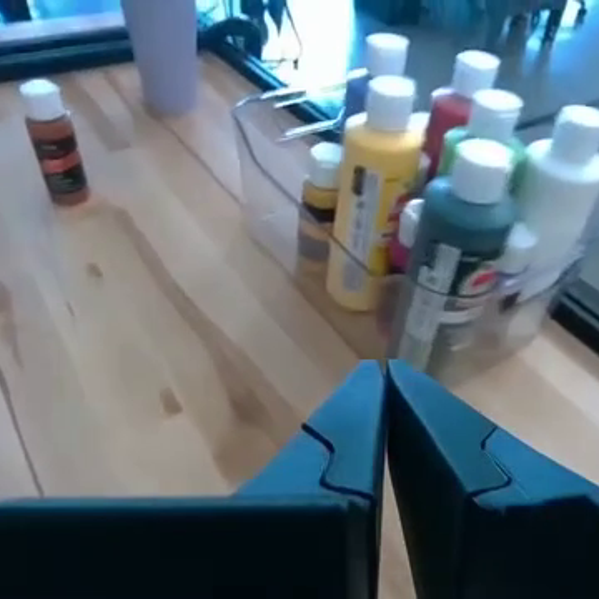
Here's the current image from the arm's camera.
**Question:** If motion from the carried bottle at pixel (381, 140)'s position to the small brown paint bottle at pixel (49, 118)'s position continued one more equal step, would it end up to the right or left of the small brown paint bottle at pixel (49, 118)?
**Answer:** left

**Question:** Would tapping the small brown paint bottle at pixel (49, 118) from the right move it closer to the middle of the image?
**Answer:** no

